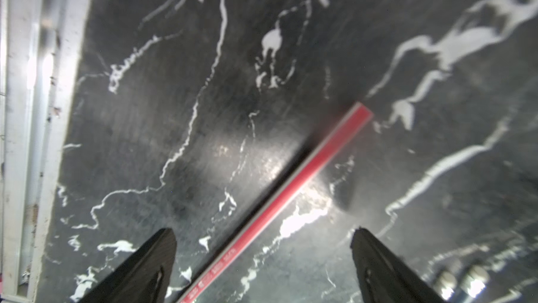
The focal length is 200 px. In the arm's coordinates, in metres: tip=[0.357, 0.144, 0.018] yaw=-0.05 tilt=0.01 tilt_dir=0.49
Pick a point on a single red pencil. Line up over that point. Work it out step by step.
Single red pencil: at (294, 180)
Where the gripper would land: (265, 221)
Error right in the image ≈ 0.014 m
Error up in the image ≈ 0.026 m
Image right, in the arm's axes = (cos(yaw), sin(yaw)) = (cos(-0.05), sin(-0.05)) = (0.999, -0.050)
Image up, in the arm's axes = (-sin(yaw), cos(yaw)) = (0.050, 0.999)
Move = error right · image right + error up · image up = 0.014 · (0.999, -0.050) + 0.026 · (0.050, 0.999) = (0.015, 0.025) m
Target = tip + move = (0.357, 0.144) + (0.015, 0.025) = (0.372, 0.169) m
Distance to move = √(0.015² + 0.025²) = 0.029 m
Lined up already (within 0.02 m)? 0.029 ≥ 0.02, so no
